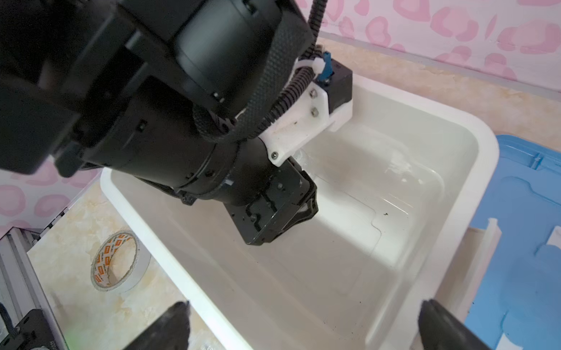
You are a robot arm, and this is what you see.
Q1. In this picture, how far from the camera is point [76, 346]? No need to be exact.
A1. Around 397 millimeters.

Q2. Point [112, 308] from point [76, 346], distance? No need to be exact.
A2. It comes to 67 millimeters.

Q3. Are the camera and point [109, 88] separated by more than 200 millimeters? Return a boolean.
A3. False

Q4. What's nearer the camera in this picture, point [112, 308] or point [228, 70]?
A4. Going with point [228, 70].

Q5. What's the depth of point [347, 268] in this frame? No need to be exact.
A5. I'd say 314 millimeters.

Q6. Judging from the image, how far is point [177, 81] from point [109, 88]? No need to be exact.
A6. The distance is about 28 millimeters.

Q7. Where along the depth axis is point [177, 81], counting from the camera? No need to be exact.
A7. It's 107 millimeters away.

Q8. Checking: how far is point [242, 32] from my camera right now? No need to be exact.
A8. Depth: 100 millimeters.

